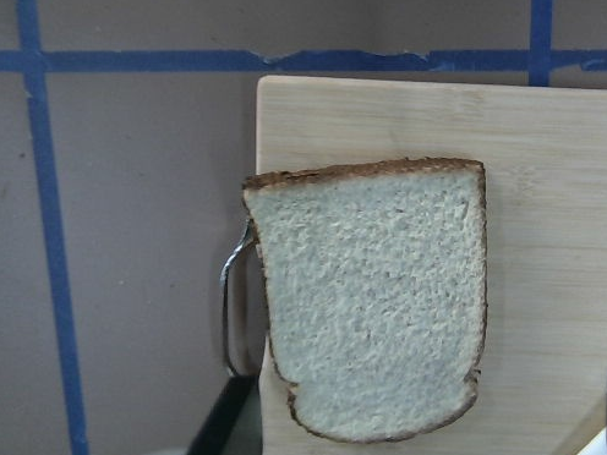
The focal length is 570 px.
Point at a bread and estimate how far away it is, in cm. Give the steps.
Pixel: (373, 247)
Edges: (362, 165), (388, 439)
Size in the image = √((388 − 362)² + (439 − 165)²) = 275 px
Physical size ≈ 12.4 cm
Depth = focal length × physical size ÷ size in the image = 570 × 12.4 ÷ 275 = 25.7 cm
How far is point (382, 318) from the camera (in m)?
0.241
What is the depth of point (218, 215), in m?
0.270
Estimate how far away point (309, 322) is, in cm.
24.5
